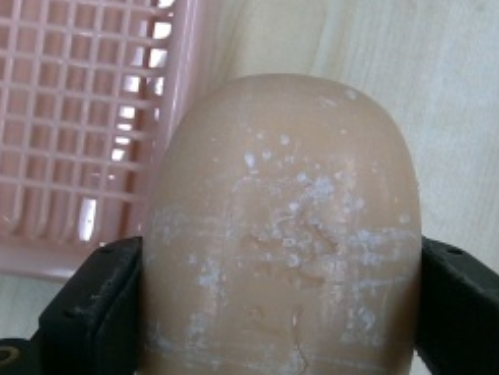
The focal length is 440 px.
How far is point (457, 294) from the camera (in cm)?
7.9
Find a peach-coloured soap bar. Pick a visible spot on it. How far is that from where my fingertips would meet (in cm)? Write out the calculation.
Where the fingertips would meet: at (274, 270), depth ≈ 11.4 cm
Peach-coloured soap bar: at (282, 243), depth ≈ 7.5 cm
Ahead = object depth - fingertip depth = 7.5 - 11.4 = -3.9 cm
Right of the fingertips ≈ -0.2 cm
Down from the fingertips ≈ -0.7 cm
Straight-line distance = sqrt(ahead^2 + right^2 + down^2) = sqrt((-3.9)^2 + (-0.2)^2 + (-0.7)^2) = 4.0 cm
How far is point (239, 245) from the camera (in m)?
0.076
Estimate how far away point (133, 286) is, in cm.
8.3
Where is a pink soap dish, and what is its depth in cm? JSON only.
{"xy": [43, 84], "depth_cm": 14.1}
